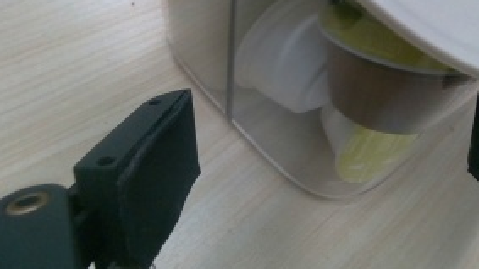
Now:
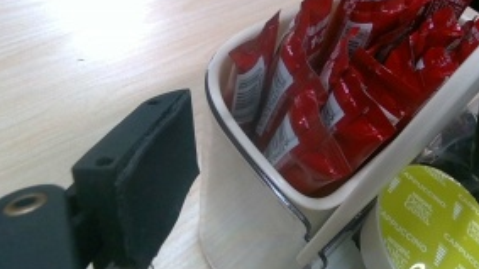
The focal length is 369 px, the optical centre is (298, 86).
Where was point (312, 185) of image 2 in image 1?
moved
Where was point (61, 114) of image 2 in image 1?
out of view
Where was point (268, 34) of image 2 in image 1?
moved
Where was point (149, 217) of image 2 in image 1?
on the gripper
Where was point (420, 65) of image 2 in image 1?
out of view
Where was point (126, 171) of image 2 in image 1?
on the gripper
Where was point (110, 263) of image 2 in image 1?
on the gripper
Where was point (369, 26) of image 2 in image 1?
out of view
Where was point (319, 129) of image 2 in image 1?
moved
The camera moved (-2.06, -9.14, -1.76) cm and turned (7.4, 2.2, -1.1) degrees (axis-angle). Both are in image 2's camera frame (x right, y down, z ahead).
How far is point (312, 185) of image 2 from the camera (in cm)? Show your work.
Match in image 1: it moved, so can't triangulate
Depth by eye ≈ 10.9 cm
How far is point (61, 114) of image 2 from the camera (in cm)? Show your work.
Match in image 1: out of view, so can't triangulate
Depth by eye ≈ 25.6 cm
